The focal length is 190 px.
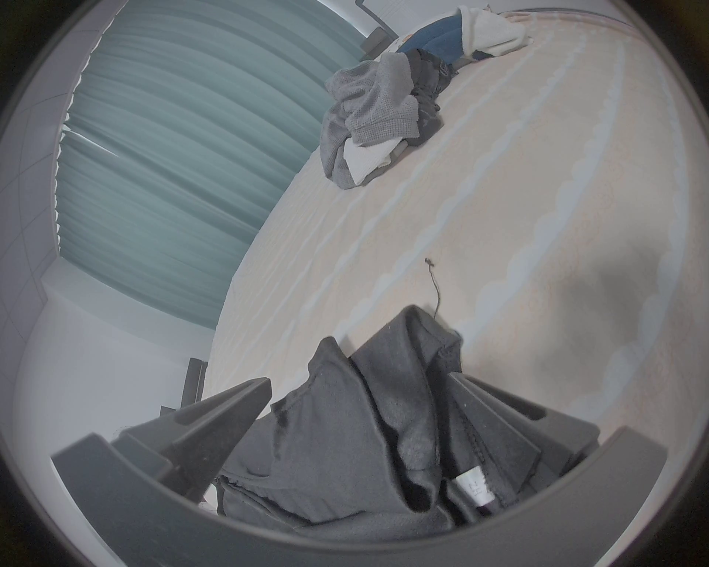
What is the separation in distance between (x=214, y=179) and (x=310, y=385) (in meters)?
1.644

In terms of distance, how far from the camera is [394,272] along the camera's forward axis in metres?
0.165

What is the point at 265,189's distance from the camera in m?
1.304

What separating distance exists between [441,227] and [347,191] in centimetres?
22.1

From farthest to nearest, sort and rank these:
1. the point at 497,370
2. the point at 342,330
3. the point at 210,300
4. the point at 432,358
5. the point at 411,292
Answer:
the point at 210,300, the point at 342,330, the point at 411,292, the point at 432,358, the point at 497,370

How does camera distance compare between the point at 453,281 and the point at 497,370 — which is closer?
the point at 497,370

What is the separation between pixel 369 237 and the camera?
0.697 feet

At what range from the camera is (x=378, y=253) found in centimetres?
19.0

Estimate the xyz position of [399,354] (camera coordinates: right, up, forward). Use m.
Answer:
(0.030, -0.046, 0.119)

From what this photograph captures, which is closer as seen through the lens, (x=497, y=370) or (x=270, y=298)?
(x=497, y=370)

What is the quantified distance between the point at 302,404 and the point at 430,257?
0.619 ft

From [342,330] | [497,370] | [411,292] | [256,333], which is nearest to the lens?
[497,370]

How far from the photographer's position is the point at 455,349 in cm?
10.1

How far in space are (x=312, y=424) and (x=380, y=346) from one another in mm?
109

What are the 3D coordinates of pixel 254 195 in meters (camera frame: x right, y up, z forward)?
(-0.776, 0.686, 1.308)

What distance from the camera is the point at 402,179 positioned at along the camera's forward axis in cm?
21.0

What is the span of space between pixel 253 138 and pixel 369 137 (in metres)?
1.365

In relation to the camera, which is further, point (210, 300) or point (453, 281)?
point (210, 300)

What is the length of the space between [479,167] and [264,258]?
644 millimetres

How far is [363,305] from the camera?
0.177 metres

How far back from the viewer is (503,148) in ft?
0.388

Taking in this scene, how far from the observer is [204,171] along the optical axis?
41.95 inches

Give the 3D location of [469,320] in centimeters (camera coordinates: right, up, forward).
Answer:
(7.0, -2.2, 10.4)
